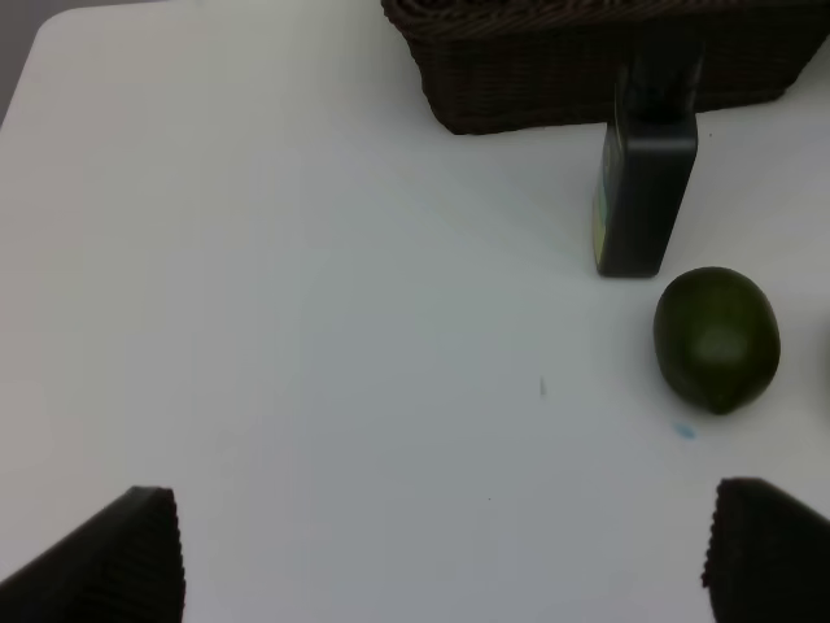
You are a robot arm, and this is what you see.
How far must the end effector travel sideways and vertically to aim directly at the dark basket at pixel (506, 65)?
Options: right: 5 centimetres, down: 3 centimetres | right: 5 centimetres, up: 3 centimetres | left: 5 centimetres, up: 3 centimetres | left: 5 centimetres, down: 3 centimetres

right: 5 centimetres, up: 3 centimetres

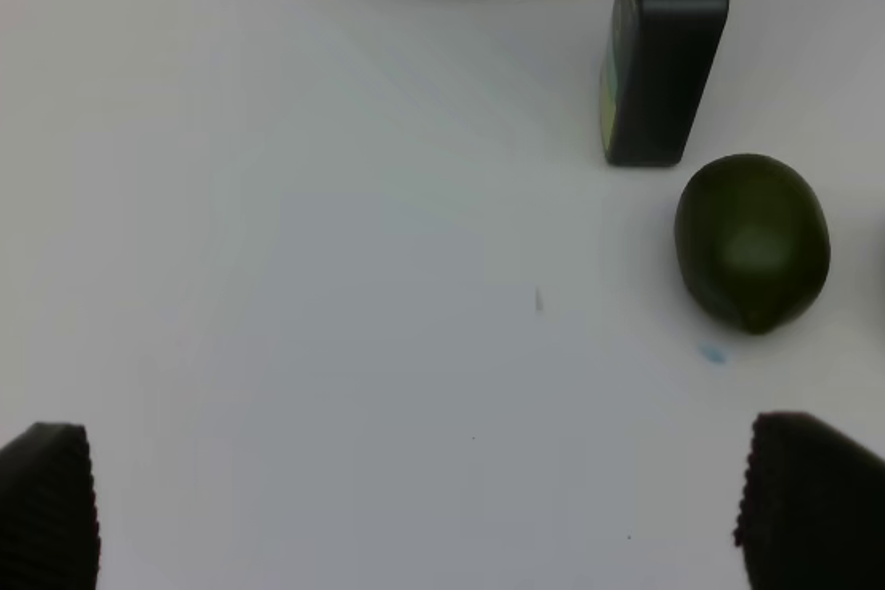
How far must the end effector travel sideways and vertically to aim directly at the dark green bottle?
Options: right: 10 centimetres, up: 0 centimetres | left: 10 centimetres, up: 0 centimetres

right: 10 centimetres, up: 0 centimetres

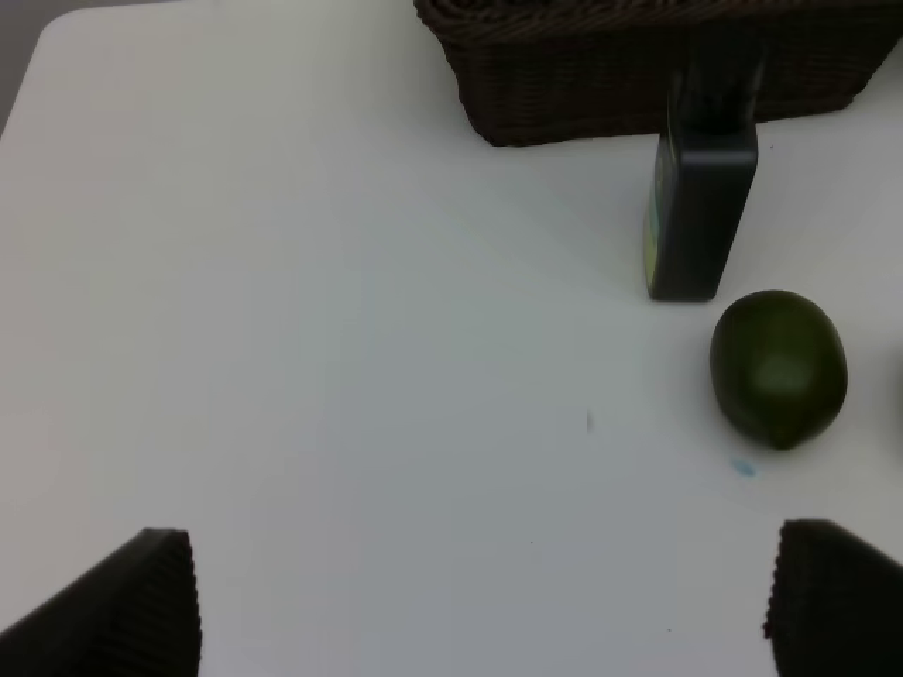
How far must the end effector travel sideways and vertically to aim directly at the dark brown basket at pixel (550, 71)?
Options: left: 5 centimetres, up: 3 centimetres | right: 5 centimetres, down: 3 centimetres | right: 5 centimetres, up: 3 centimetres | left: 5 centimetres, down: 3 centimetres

right: 5 centimetres, up: 3 centimetres

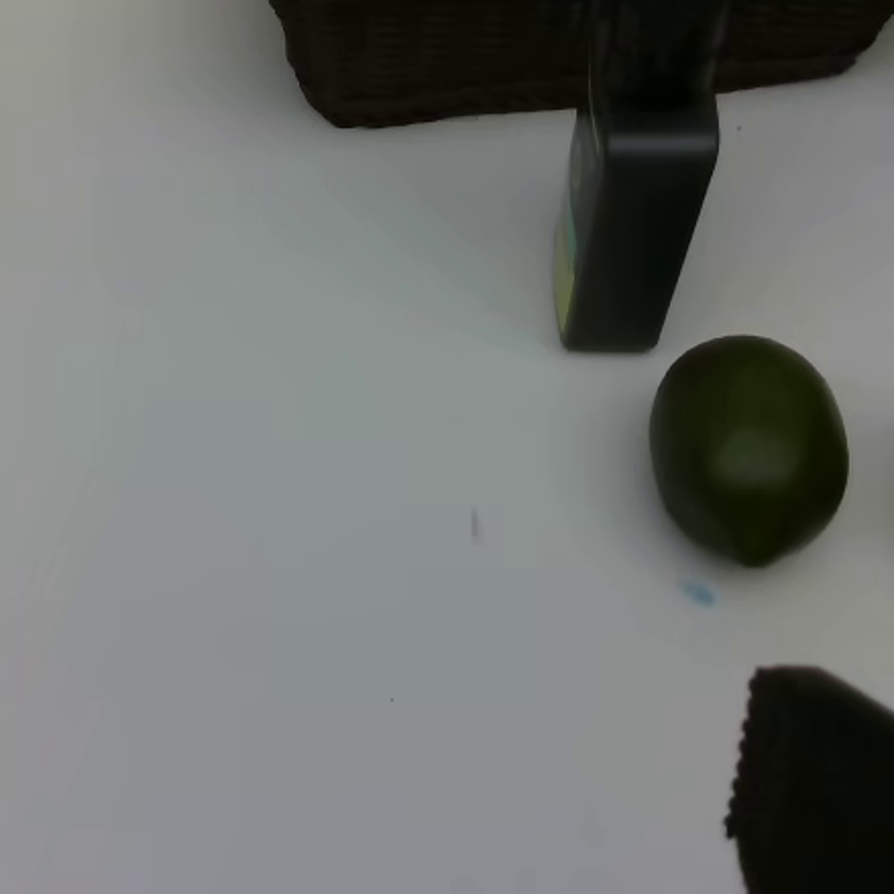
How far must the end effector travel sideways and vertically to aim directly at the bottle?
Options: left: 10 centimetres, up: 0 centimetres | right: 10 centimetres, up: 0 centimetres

right: 10 centimetres, up: 0 centimetres

